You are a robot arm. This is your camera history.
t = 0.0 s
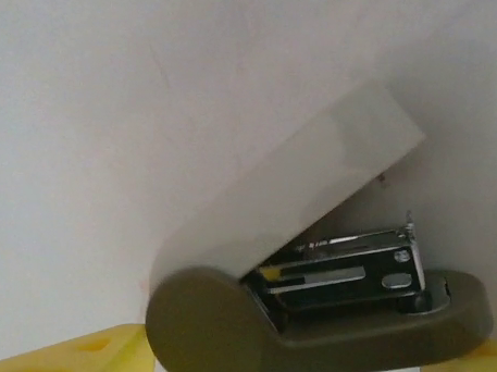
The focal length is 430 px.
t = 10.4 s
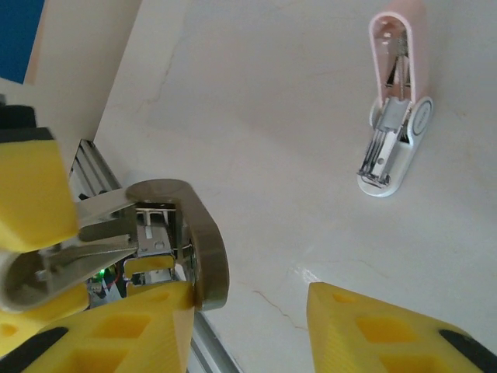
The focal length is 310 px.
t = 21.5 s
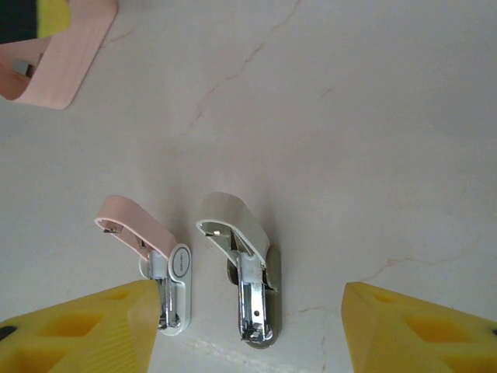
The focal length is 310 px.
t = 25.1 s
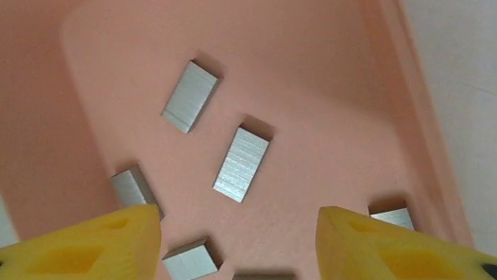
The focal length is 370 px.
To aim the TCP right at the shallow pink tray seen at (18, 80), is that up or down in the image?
up
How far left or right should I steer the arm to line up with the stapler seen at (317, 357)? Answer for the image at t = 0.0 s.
right: 0.5 cm
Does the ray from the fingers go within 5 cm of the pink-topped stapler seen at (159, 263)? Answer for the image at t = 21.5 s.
no
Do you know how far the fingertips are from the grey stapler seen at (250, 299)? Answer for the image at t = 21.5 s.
9.9 cm
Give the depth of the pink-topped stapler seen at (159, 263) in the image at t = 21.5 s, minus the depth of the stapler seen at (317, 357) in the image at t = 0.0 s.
13.0 cm
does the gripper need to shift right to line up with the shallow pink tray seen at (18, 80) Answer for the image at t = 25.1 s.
no
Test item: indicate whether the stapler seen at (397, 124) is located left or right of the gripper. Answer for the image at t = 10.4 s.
right
